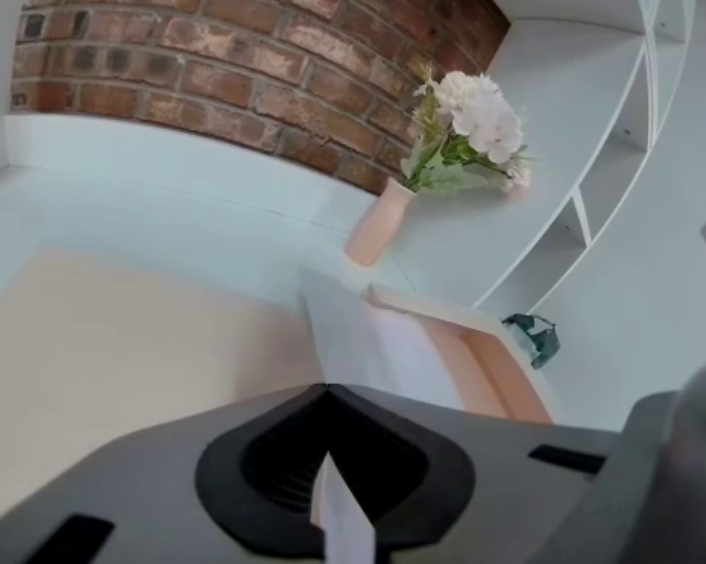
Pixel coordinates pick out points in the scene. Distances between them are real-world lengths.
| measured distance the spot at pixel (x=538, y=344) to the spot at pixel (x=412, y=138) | 16.8 inches. |
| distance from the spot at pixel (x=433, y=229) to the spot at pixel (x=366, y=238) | 4.7 inches. |
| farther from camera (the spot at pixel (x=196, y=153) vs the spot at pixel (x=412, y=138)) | The spot at pixel (x=412, y=138). |
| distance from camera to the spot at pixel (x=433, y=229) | 14.1 inches. |
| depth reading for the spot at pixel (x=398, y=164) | 17.4 inches. |
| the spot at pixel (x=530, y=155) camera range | 9.2 inches. |
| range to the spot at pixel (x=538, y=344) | 11.4 inches. |
